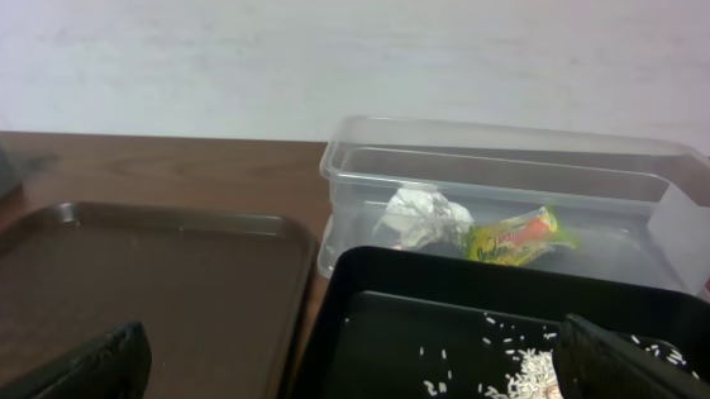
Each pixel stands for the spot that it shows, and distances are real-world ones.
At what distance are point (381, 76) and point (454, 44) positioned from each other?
0.10m

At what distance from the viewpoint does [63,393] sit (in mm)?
67

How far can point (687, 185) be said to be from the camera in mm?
360

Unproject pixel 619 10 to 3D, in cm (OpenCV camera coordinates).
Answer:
(33.3, -23.8, 52.5)

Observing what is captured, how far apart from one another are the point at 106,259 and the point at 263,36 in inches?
13.61

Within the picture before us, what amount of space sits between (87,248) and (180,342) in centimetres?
16.5

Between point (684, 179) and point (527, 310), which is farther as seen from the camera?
point (684, 179)

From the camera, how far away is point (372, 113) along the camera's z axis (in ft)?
1.97

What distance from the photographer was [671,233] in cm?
37.2

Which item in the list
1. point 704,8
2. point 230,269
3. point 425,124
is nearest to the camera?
point 230,269

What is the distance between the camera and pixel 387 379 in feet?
0.90

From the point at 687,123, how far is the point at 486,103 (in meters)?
0.29

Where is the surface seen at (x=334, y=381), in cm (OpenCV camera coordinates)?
(-1.3, 12.1, 27.1)

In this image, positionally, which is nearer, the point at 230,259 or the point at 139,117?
the point at 230,259

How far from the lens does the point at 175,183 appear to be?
50.0 centimetres

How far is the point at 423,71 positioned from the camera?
569 mm

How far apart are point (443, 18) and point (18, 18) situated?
1.881ft

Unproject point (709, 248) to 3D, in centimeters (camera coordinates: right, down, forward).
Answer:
(27.1, 3.8, 31.8)

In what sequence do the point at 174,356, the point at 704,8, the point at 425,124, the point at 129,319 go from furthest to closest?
the point at 704,8 > the point at 425,124 > the point at 129,319 > the point at 174,356

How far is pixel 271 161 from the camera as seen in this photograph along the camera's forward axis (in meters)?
0.56

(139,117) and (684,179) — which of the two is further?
(139,117)

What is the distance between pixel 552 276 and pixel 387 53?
370 mm

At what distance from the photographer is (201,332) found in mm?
302
